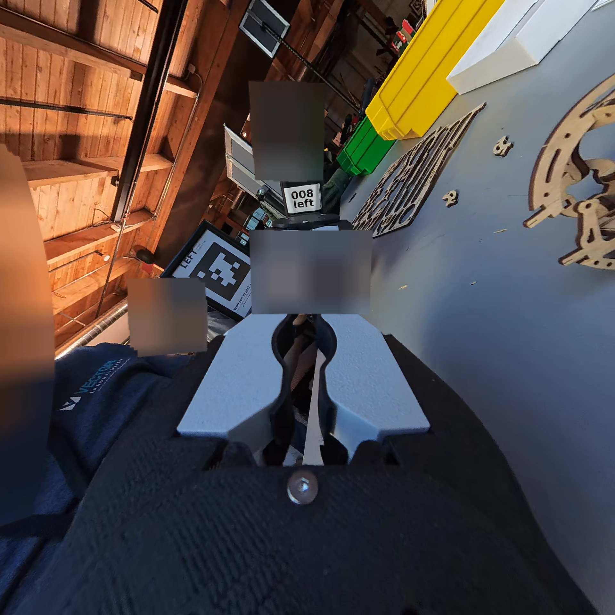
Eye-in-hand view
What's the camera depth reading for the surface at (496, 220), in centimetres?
about 17.0 centimeters
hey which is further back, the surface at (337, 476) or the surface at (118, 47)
the surface at (118, 47)
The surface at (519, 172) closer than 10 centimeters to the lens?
nope
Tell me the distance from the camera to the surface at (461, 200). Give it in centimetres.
about 22.0 centimeters
